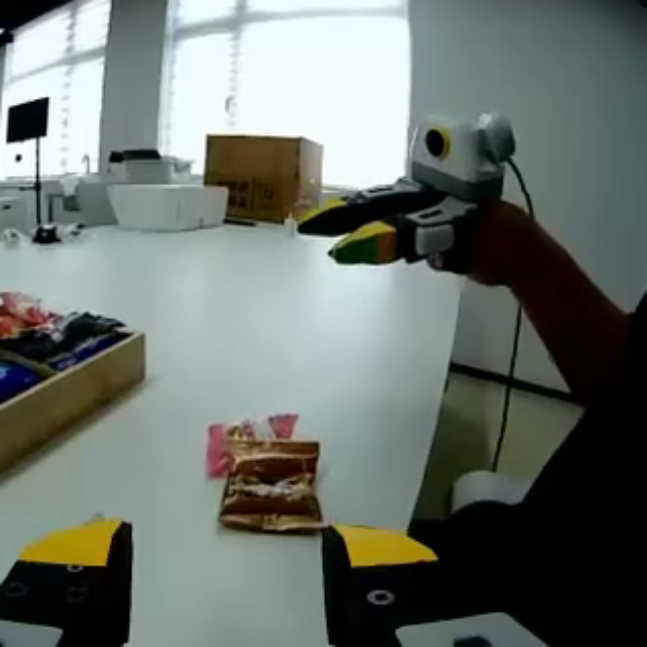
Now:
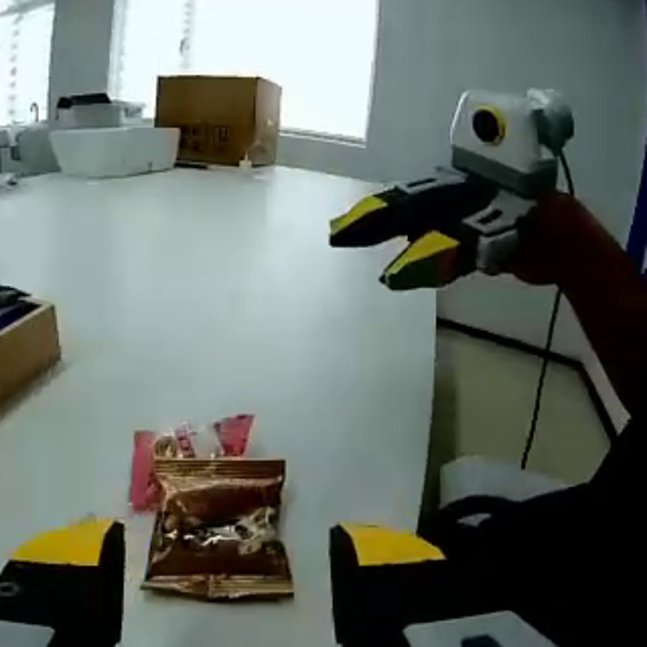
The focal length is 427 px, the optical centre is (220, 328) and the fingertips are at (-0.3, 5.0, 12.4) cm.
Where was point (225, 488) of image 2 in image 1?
[277, 459]
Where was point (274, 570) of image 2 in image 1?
[311, 513]
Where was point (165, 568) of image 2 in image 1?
[233, 509]
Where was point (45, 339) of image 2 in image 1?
[136, 360]
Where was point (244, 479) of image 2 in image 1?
[290, 453]
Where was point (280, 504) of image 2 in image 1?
[316, 473]
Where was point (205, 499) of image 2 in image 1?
[263, 465]
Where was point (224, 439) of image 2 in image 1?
[276, 428]
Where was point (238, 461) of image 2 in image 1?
[286, 442]
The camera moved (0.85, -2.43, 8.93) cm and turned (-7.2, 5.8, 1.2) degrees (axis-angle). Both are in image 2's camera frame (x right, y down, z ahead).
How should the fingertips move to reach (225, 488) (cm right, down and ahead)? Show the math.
Match in image 1: (277, 459)
Lens distortion: small
Without the rotation = (277, 459) rotated by (7.2, -5.8, -1.2) degrees = (234, 401)
Parallax in y = 401 - 488 = -87 px
Pixels from centre = 401 - 328 = 73 px
Depth = (focal length * move down - pixels from centre * move ahead) / parallax = (427 * (-2.43) - 73 * 8.93) / (-87) = (-1037.61 - 651.89) / (-87) = -1689.5 / (-87) = 19.4 cm
Right of the camera ≈ 0.2 cm
Down from the camera ≈ 7.7 cm
Offset = (right, down, depth) - fingertips = (0.2, 7.7, 19.4) - (-0.3, 5.0, 12.4) = (0.5, 2.7, 7.0) cm
Between the fingers? no
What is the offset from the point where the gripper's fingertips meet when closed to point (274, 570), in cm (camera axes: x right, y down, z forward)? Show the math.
Match in image 1: (311, 513)
Lens distortion: too large to triangulate
Depth by eye ≈ 16.0 cm
Right of the camera ≈ 2.3 cm
Down from the camera ≈ 10.4 cm
Offset = (right, down, depth) - fingertips = (2.3, 10.4, 16.0) - (-0.3, 5.0, 12.4) = (2.6, 5.4, 3.6) cm
Between the fingers? no
